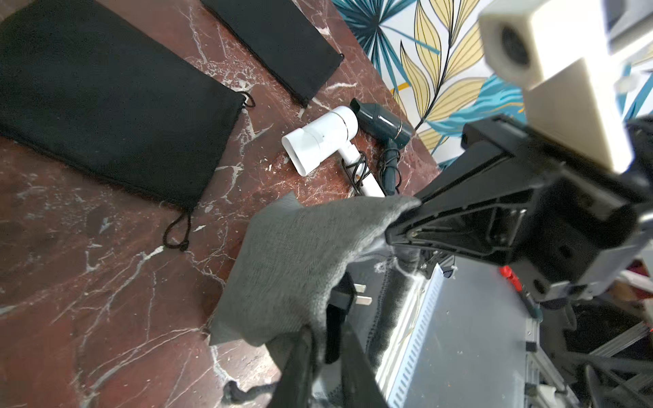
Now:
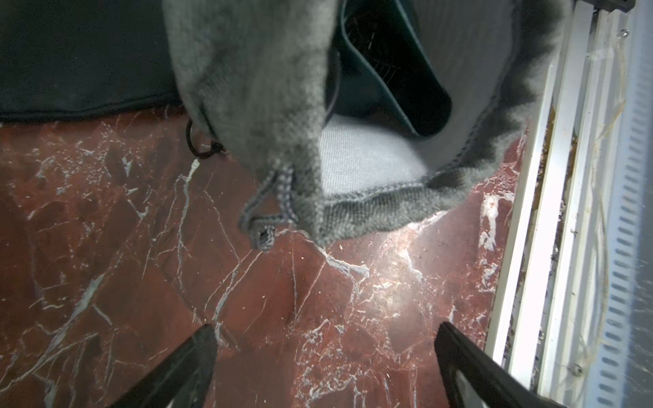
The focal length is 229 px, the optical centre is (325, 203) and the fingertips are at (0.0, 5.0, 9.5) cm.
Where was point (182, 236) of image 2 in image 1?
[112, 300]
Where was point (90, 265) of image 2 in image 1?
[7, 292]
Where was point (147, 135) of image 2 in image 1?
[137, 211]
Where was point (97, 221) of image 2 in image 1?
[44, 256]
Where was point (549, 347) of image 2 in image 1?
out of view
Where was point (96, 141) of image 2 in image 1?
[92, 195]
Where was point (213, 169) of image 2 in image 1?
[170, 259]
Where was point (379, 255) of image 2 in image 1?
[251, 375]
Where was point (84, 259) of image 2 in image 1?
[5, 285]
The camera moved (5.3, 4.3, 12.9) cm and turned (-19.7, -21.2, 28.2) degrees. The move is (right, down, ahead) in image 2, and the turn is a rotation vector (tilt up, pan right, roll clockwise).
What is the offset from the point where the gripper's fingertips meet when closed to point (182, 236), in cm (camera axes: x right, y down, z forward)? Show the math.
Match in image 1: (112, 300)
Lens distortion: small
With the camera's turn undone = (112, 300) rotated by (19.7, 21.2, -28.2) degrees = (277, 255)
Parallax in x = 277 - 182 = 95 px
Pixels from centre = 277 - 325 = -48 px
Depth = (focal length * move right - pixels from centre * move ahead) / parallax = (229 * 5.3 - (-48) * 12.9) / 95 = (1213.7 - (-619.2)) / 95 = 1832.9 / 95 = 19.3 cm
Right of the camera ~ -12.1 cm
Down from the camera ~ 2.6 cm
From the fingertips = (right, down, depth) - fingertips = (-12.1, 2.6, 19.3) - (0.0, 5.0, 9.5) = (-12.1, -2.4, 9.8) cm
If I closed now, would that point be between the fingertips? no
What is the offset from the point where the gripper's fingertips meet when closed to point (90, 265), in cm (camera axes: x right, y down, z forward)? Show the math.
Match in image 1: (7, 292)
Lens distortion: small
With the camera's turn undone = (7, 292) rotated by (19.7, 21.2, -28.2) degrees = (225, 271)
Parallax in x = 225 - 90 = 135 px
Pixels from centre = 225 - 325 = -100 px
Depth = (focal length * move right - pixels from centre * move ahead) / parallax = (229 * 5.3 - (-100) * 12.9) / 135 = (1213.7 - (-1290)) / 135 = 2503.7 / 135 = 18.5 cm
Right of the camera ~ -19.1 cm
Down from the camera ~ 4.7 cm
From the fingertips = (right, down, depth) - fingertips = (-19.1, 4.7, 18.5) - (0.0, 5.0, 9.5) = (-19.1, -0.3, 9.0) cm
If I closed now, would that point be between the fingertips? no
